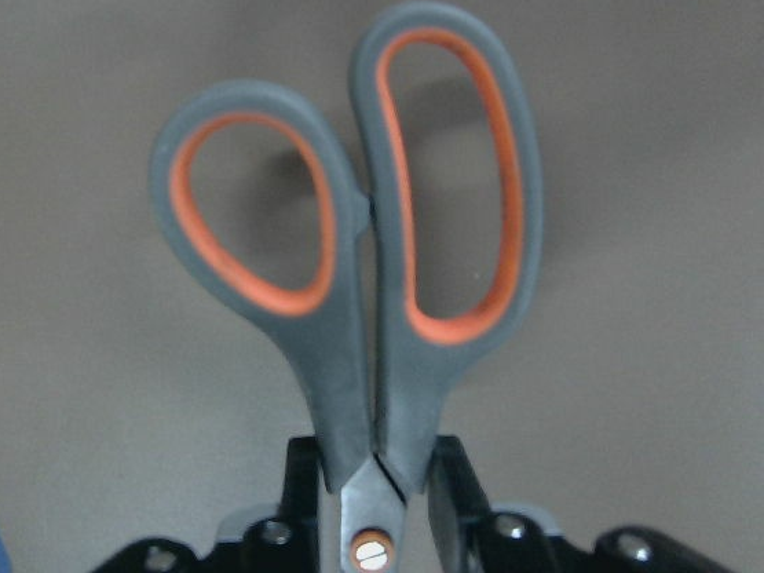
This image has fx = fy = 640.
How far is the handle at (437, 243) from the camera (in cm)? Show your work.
Physical span ≈ 4.1 cm
Endpoints: (377, 248), (540, 235)
Span in pixels = √((540 - 377)² + (248 - 235)²) = 164 px
Distance from the camera = focal length · physical span / span in pixels = 640 · 4.1 / 164 = 16.0 cm
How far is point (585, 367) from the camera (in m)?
0.171
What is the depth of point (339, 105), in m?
0.154
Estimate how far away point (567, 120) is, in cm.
15.4
